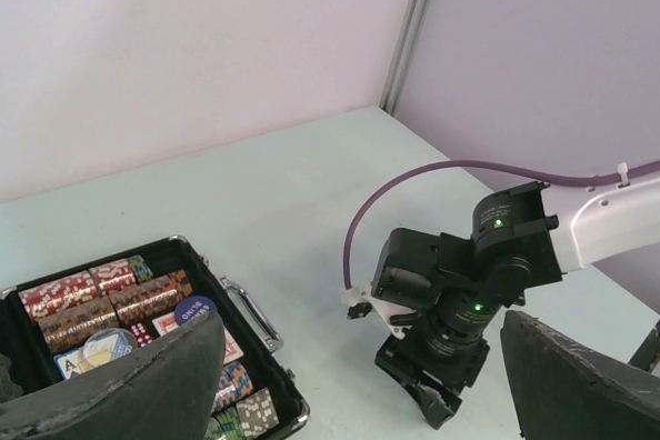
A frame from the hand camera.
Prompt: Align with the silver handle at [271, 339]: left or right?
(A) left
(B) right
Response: A

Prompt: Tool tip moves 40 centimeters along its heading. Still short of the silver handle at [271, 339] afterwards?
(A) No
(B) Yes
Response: A

